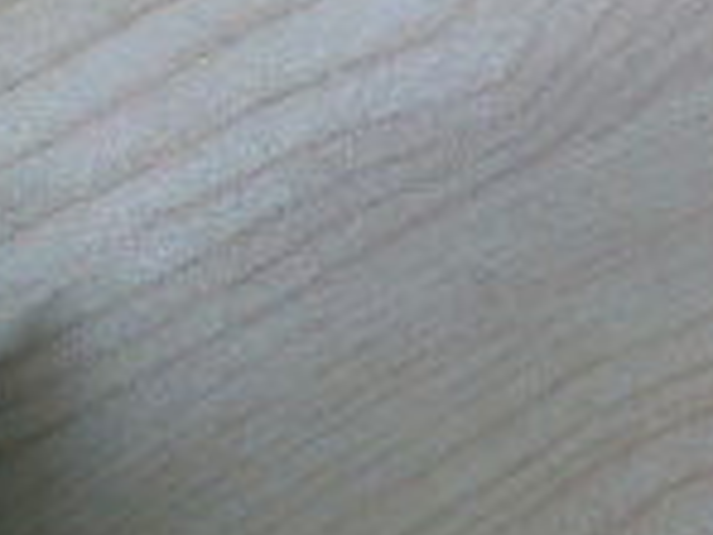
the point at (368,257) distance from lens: 104 mm
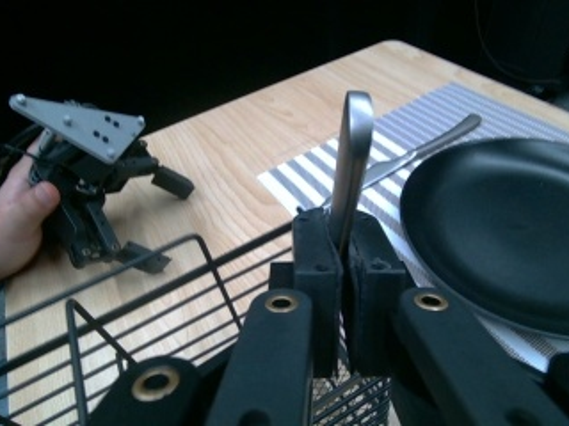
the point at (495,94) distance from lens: 466 mm
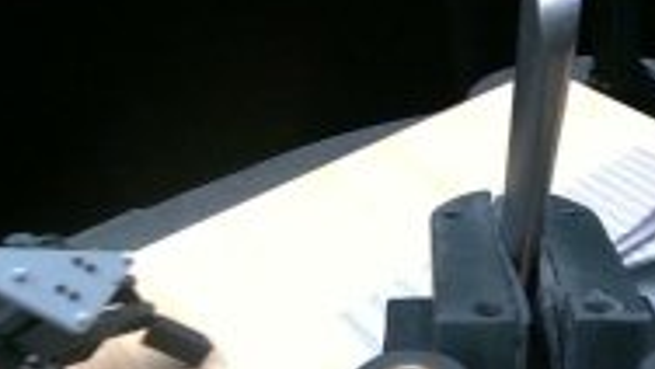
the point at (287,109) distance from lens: 1361 mm
